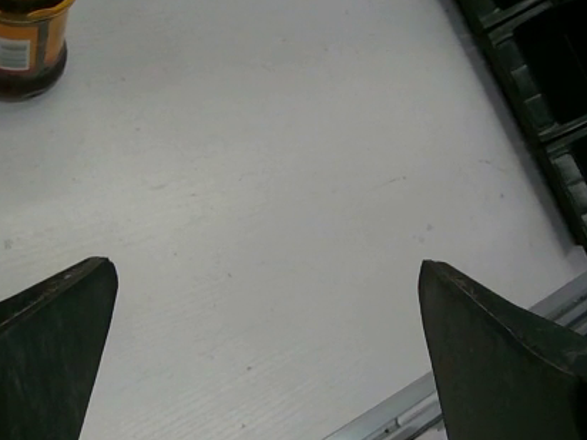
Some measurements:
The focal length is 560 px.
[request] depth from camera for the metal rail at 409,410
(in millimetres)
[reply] 438 millimetres
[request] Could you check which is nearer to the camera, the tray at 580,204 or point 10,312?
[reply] point 10,312
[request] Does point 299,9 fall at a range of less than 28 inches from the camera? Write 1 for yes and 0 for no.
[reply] 1
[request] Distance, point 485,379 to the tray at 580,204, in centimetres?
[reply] 49.4 centimetres
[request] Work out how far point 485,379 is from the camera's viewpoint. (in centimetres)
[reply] 10.3 centimetres
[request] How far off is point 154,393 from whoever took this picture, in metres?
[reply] 0.356 metres
